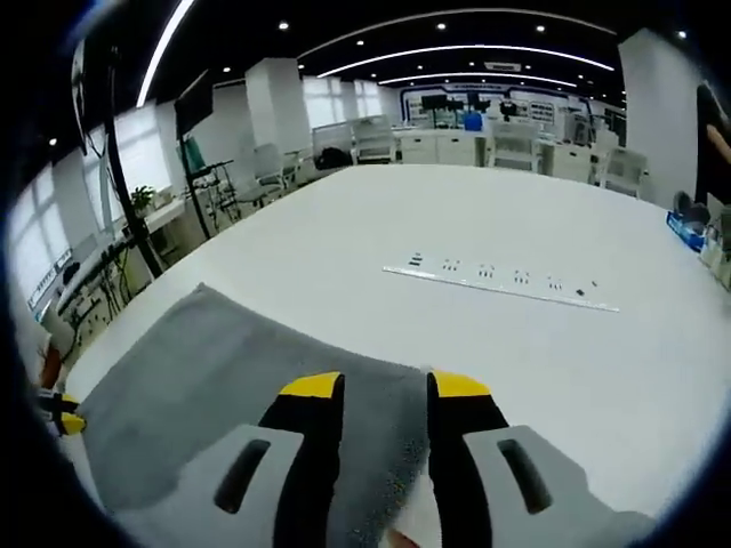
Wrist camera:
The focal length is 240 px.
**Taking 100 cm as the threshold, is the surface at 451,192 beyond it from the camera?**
no

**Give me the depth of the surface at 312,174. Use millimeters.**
2354 mm

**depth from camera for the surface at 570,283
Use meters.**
0.212 m

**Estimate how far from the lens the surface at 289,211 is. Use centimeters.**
53.1 cm

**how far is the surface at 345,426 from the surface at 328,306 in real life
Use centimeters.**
12.9 cm

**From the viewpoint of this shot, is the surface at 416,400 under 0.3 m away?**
yes

